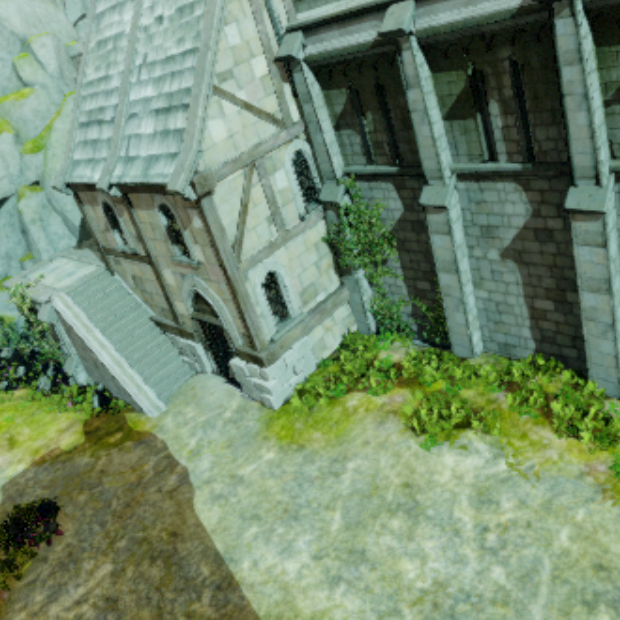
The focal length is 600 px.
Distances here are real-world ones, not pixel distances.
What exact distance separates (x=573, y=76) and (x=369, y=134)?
5946 millimetres

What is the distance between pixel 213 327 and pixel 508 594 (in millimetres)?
12998

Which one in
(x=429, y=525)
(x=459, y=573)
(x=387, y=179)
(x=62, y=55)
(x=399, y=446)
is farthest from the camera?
(x=62, y=55)

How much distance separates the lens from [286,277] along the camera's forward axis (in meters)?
18.4

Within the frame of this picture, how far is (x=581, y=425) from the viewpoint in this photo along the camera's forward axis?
14.7 metres

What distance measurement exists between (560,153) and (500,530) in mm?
8108

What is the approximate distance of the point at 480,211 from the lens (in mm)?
15914

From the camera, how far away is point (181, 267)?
1878 cm

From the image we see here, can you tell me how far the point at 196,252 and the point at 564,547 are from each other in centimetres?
1130

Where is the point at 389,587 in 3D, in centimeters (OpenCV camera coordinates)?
(148, 544, 1311)

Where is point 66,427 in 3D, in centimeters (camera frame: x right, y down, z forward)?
(-877, 411, 2120)

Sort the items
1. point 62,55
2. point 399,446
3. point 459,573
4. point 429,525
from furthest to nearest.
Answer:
point 62,55
point 399,446
point 429,525
point 459,573

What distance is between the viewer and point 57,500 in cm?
1799

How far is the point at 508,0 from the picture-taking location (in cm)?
1236

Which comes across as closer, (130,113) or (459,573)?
(459,573)

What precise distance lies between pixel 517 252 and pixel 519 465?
16.6 feet

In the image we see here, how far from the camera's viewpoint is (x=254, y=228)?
56.6 feet

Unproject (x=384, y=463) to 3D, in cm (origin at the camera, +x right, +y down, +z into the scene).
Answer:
(172, 368, 1583)

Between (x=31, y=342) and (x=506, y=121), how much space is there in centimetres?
2420

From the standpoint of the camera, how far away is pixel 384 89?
620 inches

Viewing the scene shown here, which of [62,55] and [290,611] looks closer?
[290,611]

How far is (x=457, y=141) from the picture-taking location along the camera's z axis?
15.3 metres
